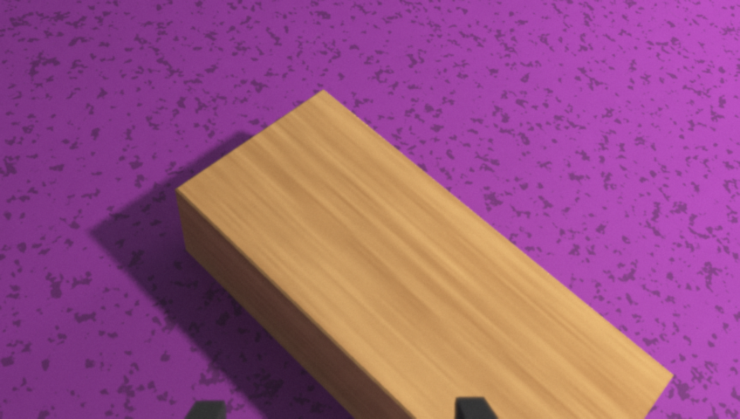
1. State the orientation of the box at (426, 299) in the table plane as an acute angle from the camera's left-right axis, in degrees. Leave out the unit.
43
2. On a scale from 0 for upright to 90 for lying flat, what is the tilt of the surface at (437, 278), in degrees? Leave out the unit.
90
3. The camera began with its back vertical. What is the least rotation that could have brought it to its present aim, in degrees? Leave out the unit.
56
